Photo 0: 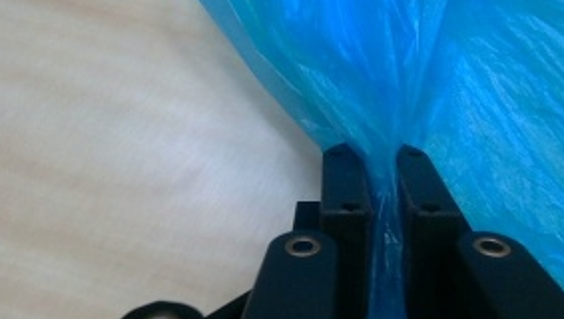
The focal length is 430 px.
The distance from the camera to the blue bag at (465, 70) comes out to 11.4 centimeters.
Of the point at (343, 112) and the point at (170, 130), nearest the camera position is the point at (343, 112).
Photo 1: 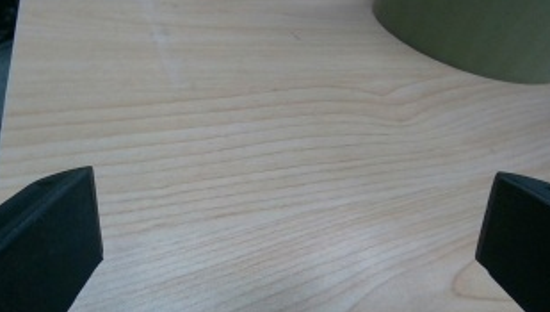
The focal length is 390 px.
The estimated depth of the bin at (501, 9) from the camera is 25.2 centimeters.
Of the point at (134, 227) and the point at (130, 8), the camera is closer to the point at (134, 227).
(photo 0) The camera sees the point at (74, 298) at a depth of 10.9 centimeters.
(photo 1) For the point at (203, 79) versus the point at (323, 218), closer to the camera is the point at (323, 218).
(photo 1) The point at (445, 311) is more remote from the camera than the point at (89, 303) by 2.3 centimeters.
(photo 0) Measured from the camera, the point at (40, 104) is 13.6 centimeters away.
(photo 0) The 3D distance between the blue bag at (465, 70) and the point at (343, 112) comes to 3.9 centimeters.
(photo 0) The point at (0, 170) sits 12.7 centimeters from the camera.
